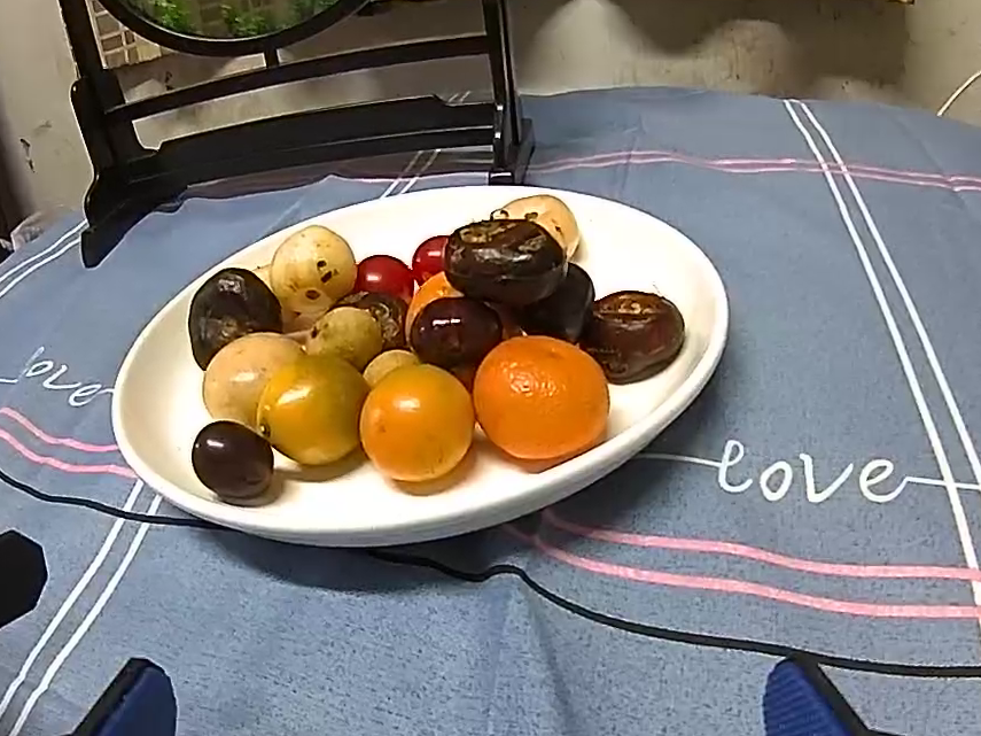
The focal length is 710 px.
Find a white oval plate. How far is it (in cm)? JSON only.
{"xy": [632, 253], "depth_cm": 31.8}
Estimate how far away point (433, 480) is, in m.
0.240
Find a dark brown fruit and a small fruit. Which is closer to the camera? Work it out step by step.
Dark brown fruit: at (632, 335), depth ≈ 25.5 cm
Small fruit: at (543, 399), depth ≈ 21.8 cm
Compare the depths: 21.8 < 25.5
Closer to the camera: small fruit
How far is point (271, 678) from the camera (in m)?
0.196
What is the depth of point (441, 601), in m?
0.211
